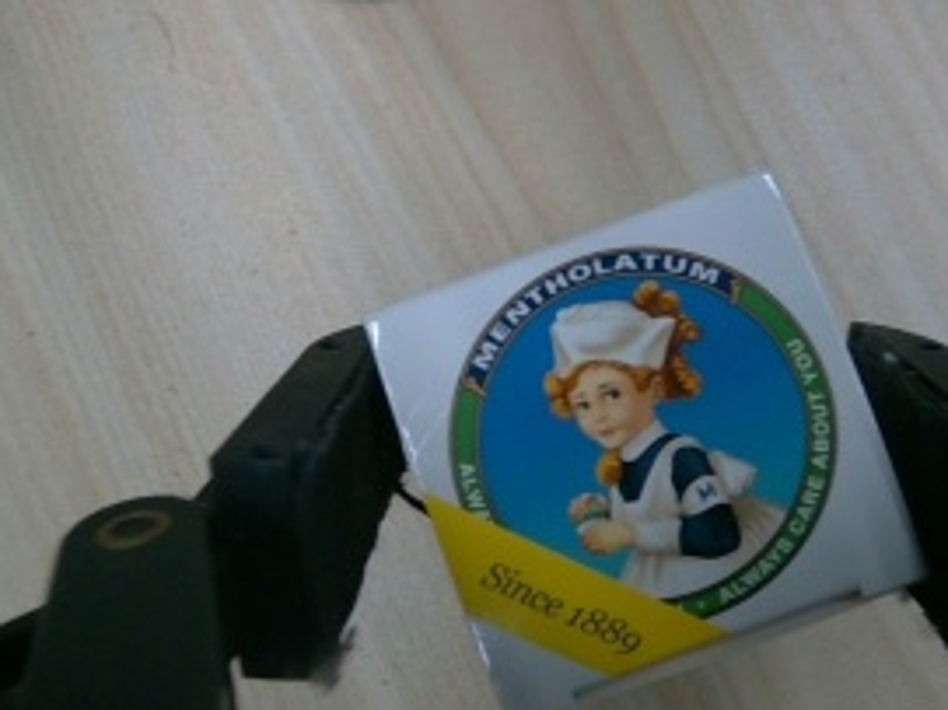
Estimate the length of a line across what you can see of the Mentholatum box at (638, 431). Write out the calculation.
True size ≈ 4.7 cm
Endpoints: (569, 244), (719, 651)
Apparent size = √((719 − 569)² + (651 − 244)²) = 434 px
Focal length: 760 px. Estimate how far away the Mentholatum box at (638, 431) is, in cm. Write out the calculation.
Distance = focal length × true size / apparent size = 760 × 4.7 / 434 = 8.2 cm
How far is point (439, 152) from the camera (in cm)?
14.2
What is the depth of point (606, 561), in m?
0.080
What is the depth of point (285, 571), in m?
0.066
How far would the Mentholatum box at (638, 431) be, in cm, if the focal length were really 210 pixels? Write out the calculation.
Distance = focal length × true size / apparent size = 210 × 4.7 / 434 = 2.3 cm
